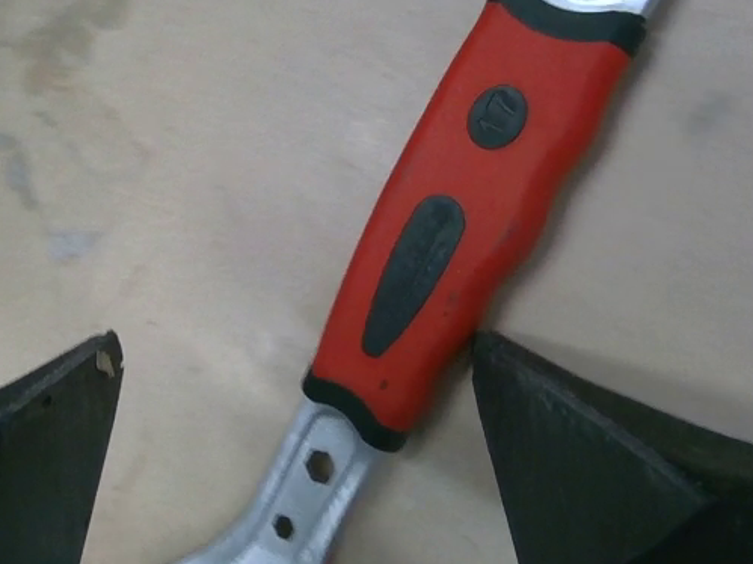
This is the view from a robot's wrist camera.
Is the red-handled wrench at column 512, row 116 positioned less than 0.1 m from the arm's fingertips? (Y/N) -> Y
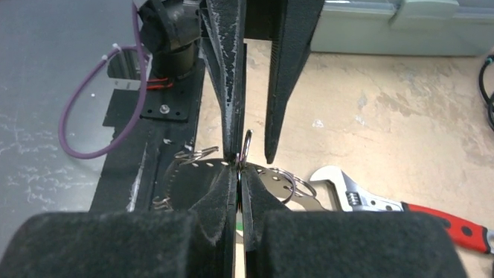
Is the red-handled wrench positioned less than 0.7 m from the arm's fingertips? (Y/N) -> Y
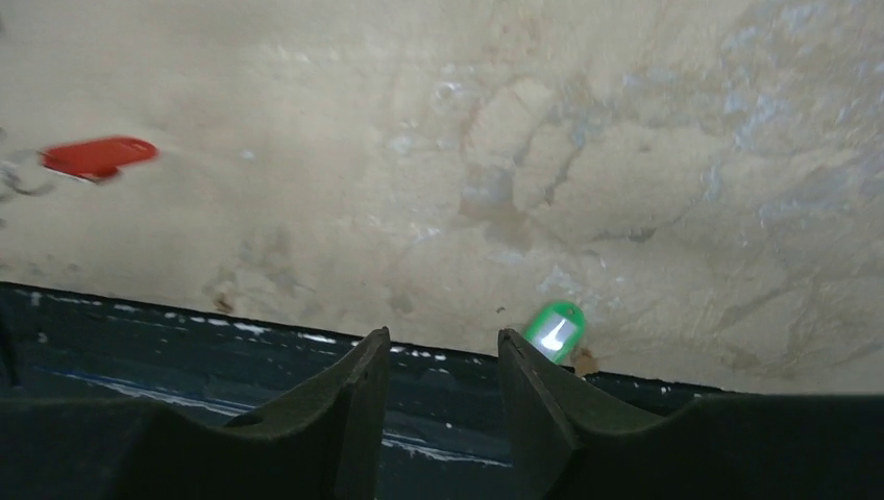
Is the red key positioned less than 0.2 m from the arm's fingertips? (Y/N) -> N
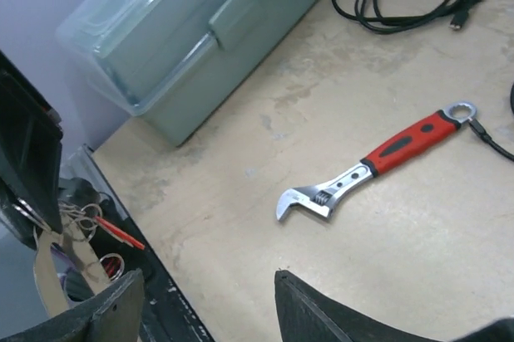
Is the red-handled wrench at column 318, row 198 positioned less than 0.7 m from the arm's fingertips? (Y/N) -> Y
